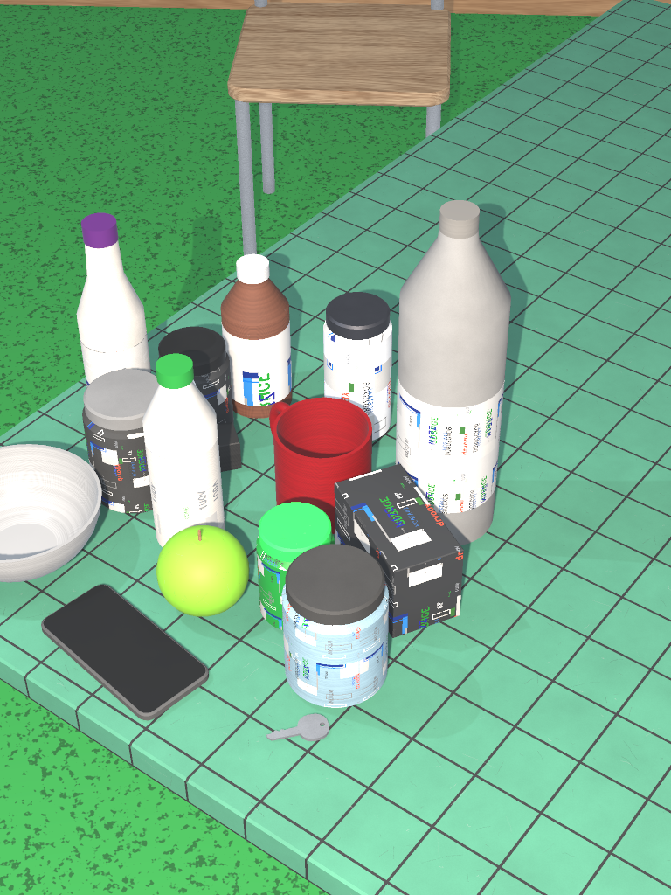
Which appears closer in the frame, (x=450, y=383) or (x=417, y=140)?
(x=450, y=383)

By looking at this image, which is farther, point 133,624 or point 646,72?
point 646,72

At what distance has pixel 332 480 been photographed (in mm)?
1254

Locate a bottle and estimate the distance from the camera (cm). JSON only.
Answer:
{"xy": [182, 452], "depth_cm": 120.0}

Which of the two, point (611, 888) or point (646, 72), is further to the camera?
point (646, 72)

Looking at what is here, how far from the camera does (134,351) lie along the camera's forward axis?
1319mm

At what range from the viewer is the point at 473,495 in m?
1.25

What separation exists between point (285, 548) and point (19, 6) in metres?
3.54

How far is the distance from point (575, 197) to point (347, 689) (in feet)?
2.67

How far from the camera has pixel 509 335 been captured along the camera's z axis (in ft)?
4.98

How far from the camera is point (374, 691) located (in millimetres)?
1146

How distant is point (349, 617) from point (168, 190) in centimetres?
255.0

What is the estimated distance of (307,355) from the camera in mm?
1496

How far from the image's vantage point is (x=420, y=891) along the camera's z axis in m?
1.02

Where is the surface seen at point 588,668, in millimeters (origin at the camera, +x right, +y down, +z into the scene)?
(202, 176, 1175)

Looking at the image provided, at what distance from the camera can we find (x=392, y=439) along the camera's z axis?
139.3 centimetres

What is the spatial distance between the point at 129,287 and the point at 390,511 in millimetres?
313

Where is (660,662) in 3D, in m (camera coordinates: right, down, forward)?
(0.260, 0.172, 1.179)
